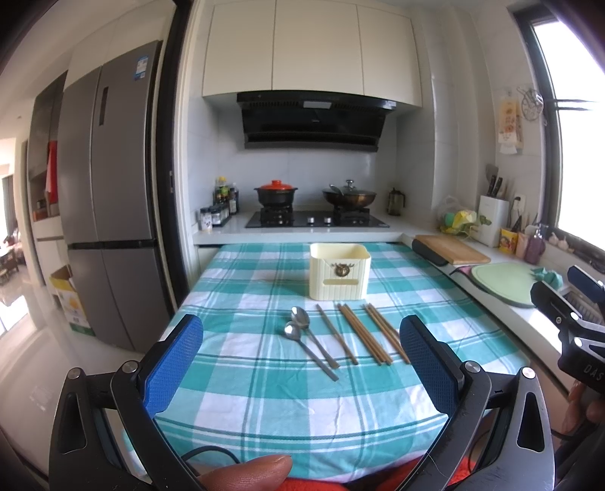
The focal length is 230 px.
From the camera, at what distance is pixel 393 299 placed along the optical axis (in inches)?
24.94

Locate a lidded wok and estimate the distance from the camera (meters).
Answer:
(348, 195), 1.208 meters

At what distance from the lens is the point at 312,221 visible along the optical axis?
3.948 ft

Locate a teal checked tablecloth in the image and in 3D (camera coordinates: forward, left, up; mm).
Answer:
[265, 397], at (332, 59, -247)

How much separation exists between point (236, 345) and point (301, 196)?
128.9 cm

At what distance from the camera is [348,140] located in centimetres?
139.0

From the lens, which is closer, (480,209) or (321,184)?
(480,209)

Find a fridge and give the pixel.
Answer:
(102, 189)

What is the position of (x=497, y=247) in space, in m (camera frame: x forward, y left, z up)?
(0.885, -1.007, 0.011)

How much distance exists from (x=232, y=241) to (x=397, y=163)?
1.279 metres

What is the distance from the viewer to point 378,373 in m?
0.379

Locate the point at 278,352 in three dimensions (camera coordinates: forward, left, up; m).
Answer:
(0.445, 0.046, -0.210)

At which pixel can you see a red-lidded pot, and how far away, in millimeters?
(275, 193), 1247 millimeters

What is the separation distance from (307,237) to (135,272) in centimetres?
94.1

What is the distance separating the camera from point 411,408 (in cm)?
28.9

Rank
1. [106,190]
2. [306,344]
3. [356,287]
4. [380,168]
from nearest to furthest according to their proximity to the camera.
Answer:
[306,344] < [356,287] < [106,190] < [380,168]

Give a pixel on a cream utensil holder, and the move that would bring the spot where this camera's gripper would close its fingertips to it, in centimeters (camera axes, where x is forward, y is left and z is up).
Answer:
(339, 270), offset (47.4, -10.2, -1.9)

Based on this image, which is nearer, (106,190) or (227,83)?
(106,190)

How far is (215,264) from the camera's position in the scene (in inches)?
33.84

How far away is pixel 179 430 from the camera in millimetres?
242

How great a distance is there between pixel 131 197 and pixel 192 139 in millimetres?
413

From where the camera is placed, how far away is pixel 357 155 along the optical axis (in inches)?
60.10
